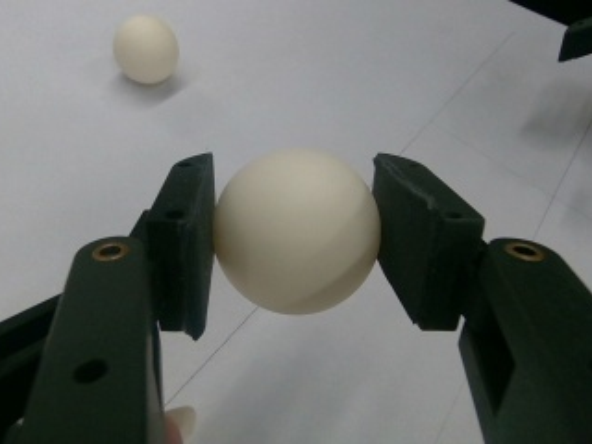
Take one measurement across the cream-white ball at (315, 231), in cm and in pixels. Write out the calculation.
Real size ≈ 4.3 cm
Opposite edges: (215, 231), (380, 231)
Size in the image = 380 - 215 = 165 px
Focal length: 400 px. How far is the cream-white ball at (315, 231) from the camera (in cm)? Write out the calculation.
Distance = focal length * real size / size in the image = 400 * 4.3 / 165 = 10.4 cm
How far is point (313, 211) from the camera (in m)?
0.097
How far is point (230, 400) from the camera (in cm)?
16.1
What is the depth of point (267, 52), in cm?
30.2
